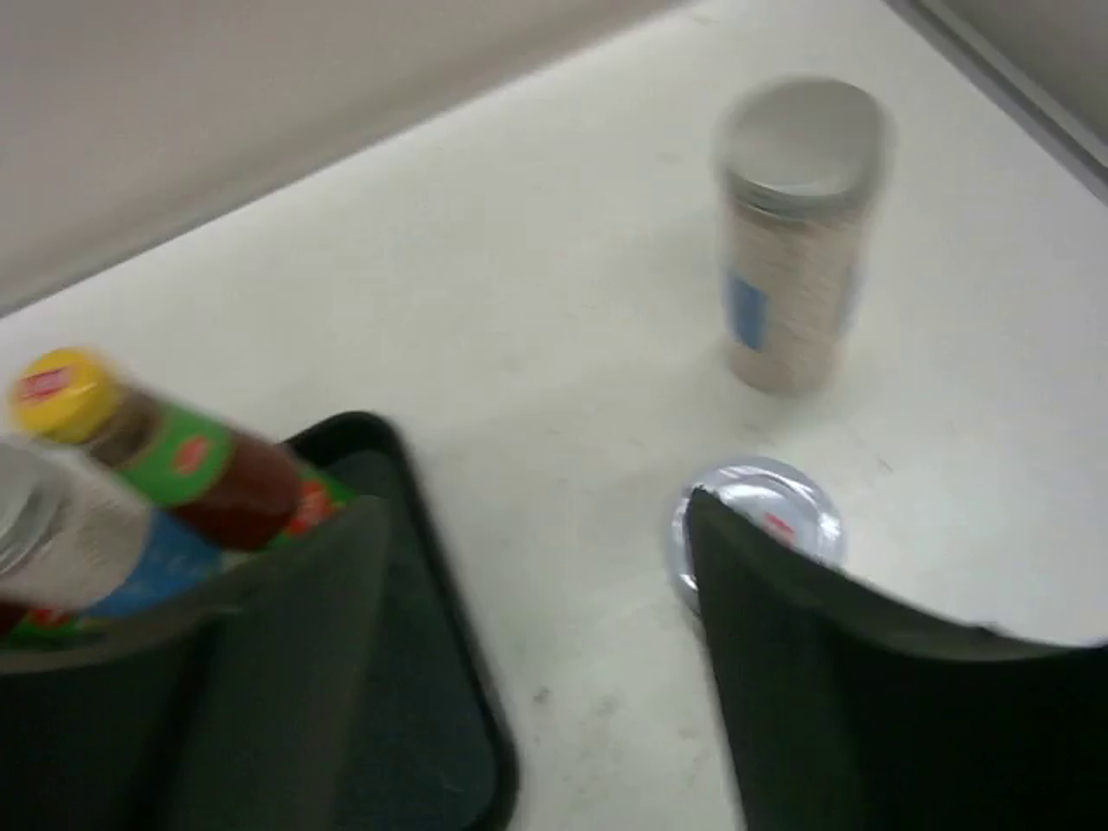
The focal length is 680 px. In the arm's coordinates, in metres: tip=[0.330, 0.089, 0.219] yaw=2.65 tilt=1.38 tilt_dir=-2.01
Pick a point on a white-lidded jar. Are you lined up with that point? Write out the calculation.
White-lidded jar: at (802, 146)
Spot straight below the gripper: (663, 661)
Offset right in the picture: about 0.085 m
Offset up in the picture: about 0.151 m
Picture right, in the arm's axes = (cos(yaw), sin(yaw)) = (cos(2.65), sin(2.65)) = (-0.882, 0.472)
Picture up, in the arm's axes = (-sin(yaw), cos(yaw)) = (-0.472, -0.882)
Move = offset right * picture right + offset up * picture up = 0.085 * (-0.882, 0.472) + 0.151 * (-0.472, -0.882) = (-0.146, -0.093) m
New position = tip + move = (0.330, 0.089) + (-0.146, -0.093) = (0.184, -0.004) m
Distance to move = sqrt((-0.146)^2 + (-0.093)^2) = 0.173 m
Lined up (within 0.02 m)? 0.173 >= 0.02, so no
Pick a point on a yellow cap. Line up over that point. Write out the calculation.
Yellow cap: at (66, 393)
Spot straight below the gripper: (663, 661)
Offset right in the picture: about -0.160 m
Offset up in the picture: about 0.060 m
Picture right, in the arm's axes = (cos(yaw), sin(yaw)) = (cos(2.65), sin(2.65)) = (-0.882, 0.472)
Picture up, in the arm's axes = (-sin(yaw), cos(yaw)) = (-0.472, -0.882)
Move = offset right * picture right + offset up * picture up = -0.160 * (-0.882, 0.472) + 0.060 * (-0.472, -0.882) = (0.113, -0.128) m
New position = tip + move = (0.330, 0.089) + (0.113, -0.128) = (0.443, -0.039) m
Distance to move = sqrt(0.113^2 + (-0.128)^2) = 0.171 m
Lined up before the move (within 0.02 m)? 0.171 >= 0.02, so no
